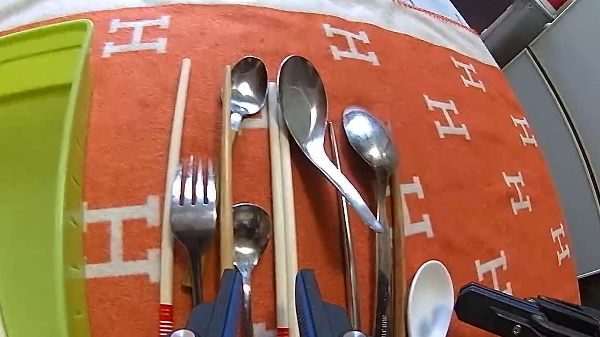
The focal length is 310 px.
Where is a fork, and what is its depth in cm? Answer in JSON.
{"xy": [192, 192], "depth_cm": 14.7}
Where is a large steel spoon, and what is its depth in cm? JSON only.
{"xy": [300, 88], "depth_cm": 19.5}
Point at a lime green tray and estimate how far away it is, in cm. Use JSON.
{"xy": [25, 86], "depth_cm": 14.9}
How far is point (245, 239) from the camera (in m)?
0.15
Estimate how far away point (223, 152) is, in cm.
16.7
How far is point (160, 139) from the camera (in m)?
0.17
